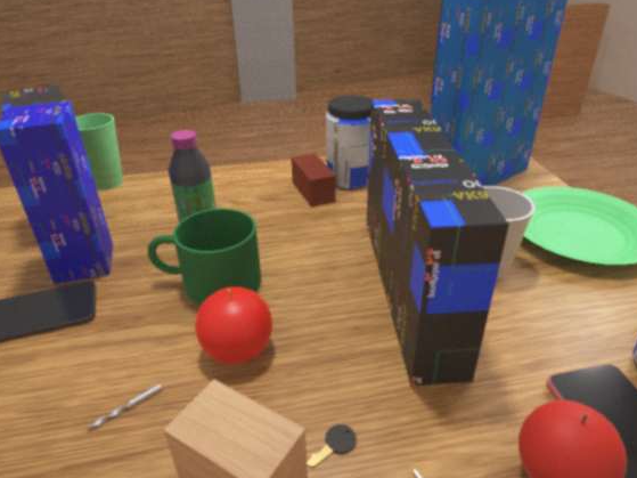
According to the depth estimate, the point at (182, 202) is 64.0 centimeters from the camera.
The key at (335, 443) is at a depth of 41.7 centimeters.
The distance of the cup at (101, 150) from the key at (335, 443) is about 57.7 centimeters.
